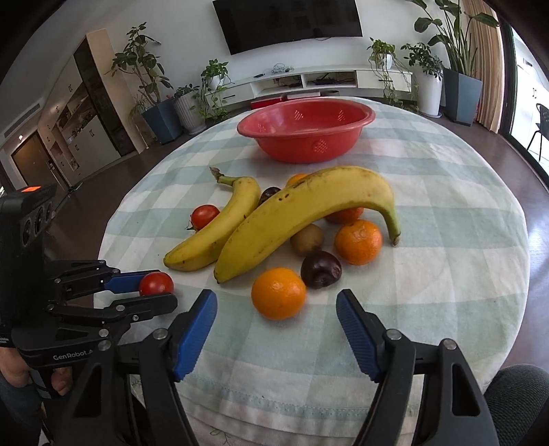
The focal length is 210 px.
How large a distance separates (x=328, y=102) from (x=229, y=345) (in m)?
0.379

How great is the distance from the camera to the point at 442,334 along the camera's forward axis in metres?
0.103

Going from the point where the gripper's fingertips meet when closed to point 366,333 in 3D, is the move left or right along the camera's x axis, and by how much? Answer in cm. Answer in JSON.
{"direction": "right", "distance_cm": 3.7}

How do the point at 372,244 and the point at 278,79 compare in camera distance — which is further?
the point at 278,79

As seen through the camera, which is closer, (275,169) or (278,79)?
(275,169)

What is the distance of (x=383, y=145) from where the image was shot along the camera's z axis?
26.9 centimetres

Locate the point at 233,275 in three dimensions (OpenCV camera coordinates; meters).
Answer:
(-0.034, 0.030, 0.164)

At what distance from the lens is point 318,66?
157.3 cm

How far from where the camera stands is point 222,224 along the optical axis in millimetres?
189

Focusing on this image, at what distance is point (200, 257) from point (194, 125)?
93.97 inches

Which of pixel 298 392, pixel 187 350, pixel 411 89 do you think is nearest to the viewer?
pixel 187 350

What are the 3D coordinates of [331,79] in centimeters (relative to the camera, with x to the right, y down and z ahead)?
(55.7, -157.6, 159.4)

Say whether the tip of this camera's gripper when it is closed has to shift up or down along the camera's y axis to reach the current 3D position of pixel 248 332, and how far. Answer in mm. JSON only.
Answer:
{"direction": "down", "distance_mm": 33}

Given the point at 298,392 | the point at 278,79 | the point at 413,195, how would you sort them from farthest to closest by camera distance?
the point at 278,79, the point at 413,195, the point at 298,392

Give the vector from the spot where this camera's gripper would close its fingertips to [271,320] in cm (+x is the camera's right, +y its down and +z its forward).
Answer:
(-0.4, 2.5, 1.8)

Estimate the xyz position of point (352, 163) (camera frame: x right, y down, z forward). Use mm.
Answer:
(101, -98, 249)

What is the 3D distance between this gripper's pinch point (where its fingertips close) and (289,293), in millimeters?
8

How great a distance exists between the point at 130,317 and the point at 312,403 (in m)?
0.136

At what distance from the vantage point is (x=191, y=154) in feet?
1.269

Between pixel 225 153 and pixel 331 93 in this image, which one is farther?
pixel 331 93

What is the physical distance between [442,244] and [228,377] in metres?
0.209

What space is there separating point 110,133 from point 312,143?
3559 millimetres

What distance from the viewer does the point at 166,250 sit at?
0.735 feet

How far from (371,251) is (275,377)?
11.0 cm

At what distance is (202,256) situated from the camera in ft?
0.602

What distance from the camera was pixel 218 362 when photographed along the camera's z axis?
0.421 feet

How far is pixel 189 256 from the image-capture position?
18.1 centimetres
